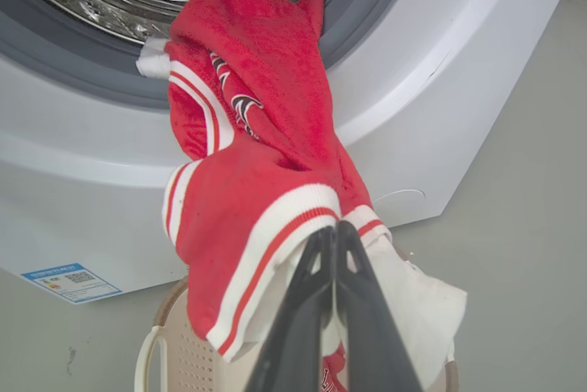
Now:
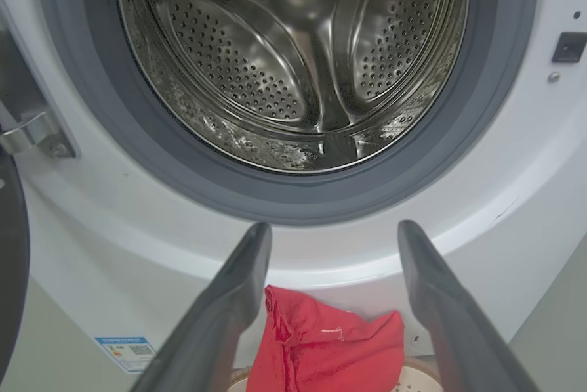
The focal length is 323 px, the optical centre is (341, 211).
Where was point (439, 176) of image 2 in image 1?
[368, 33]
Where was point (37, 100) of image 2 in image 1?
out of view
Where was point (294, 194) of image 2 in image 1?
hidden
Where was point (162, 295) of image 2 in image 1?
[79, 213]
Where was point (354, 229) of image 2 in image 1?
hidden
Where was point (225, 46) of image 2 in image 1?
out of view
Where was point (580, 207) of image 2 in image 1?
[511, 58]
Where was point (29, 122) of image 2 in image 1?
out of view
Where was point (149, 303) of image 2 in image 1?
[67, 225]
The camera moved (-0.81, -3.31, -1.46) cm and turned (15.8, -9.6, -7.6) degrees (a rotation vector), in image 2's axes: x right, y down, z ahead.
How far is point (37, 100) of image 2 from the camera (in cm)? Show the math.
Match in image 1: out of view, so can't triangulate
Depth by eye: about 23.7 cm
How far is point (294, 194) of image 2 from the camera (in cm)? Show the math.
Match in image 1: hidden, so can't triangulate
Depth by eye: about 34.9 cm
